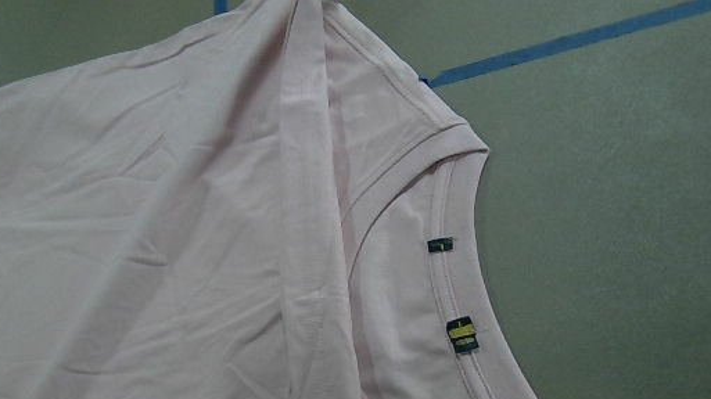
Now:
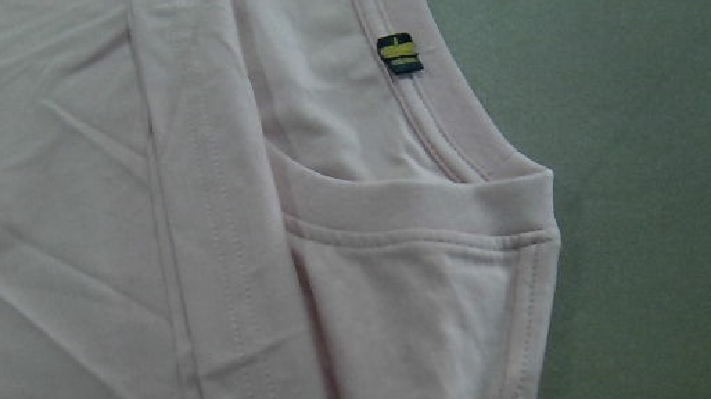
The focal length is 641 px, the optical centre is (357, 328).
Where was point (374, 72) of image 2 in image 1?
[444, 347]
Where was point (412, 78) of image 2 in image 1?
[470, 354]
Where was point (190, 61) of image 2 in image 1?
[320, 336]
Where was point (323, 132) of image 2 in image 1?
[406, 396]
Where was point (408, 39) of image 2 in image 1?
[469, 322]
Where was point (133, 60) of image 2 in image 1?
[283, 335]
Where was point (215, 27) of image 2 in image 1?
[337, 309]
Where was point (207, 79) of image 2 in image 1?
[330, 350]
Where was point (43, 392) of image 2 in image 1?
out of view
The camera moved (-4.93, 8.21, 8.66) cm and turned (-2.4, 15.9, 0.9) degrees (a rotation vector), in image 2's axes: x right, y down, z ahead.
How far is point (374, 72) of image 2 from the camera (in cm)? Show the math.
In image 1: (444, 347)
Lens distortion: small
Corrected for the turn = (444, 347) rotated by (2.4, -15.9, -0.9) degrees = (265, 320)
Disparity in y = 320 - 72 = 248 px
Pixels from centre = 320 - 328 = -8 px
Depth = (focal length * move down - pixels from centre * move ahead) / disparity = (641 * 8.21 - (-8) * 8.66) / 248 = (5262.61 - (-69.28)) / 248 = 5331.89 / 248 = 21.5 cm
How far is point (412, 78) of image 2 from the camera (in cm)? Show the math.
In image 1: (470, 354)
Lens distortion: small
Corrected for the turn = (470, 354) rotated by (2.4, -15.9, -0.9) degrees = (291, 326)
Disparity in y = 326 - 78 = 248 px
Pixels from centre = 326 - 328 = -2 px
Depth = (focal length * move down - pixels from centre * move ahead) / disparity = (641 * 8.21 - (-2) * 8.66) / 248 = (5262.61 - (-17.32)) / 248 = 5279.93 / 248 = 21.3 cm
